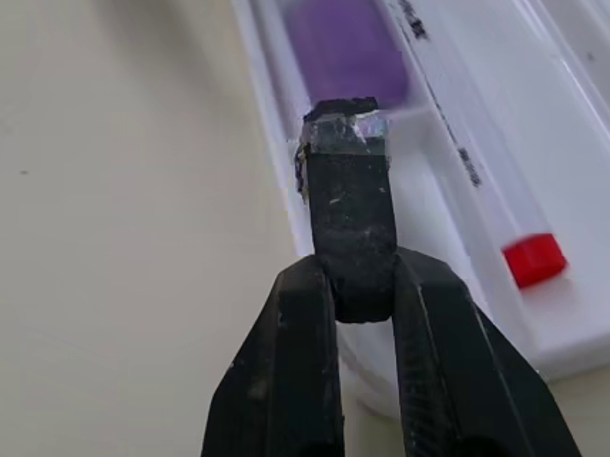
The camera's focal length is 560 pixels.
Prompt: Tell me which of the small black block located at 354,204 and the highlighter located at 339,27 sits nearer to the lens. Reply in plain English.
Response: The small black block is in front.

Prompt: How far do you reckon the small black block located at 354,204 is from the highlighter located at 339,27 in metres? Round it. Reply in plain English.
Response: About 0.08 meters apart.

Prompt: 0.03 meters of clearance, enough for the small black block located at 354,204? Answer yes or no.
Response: Yes.

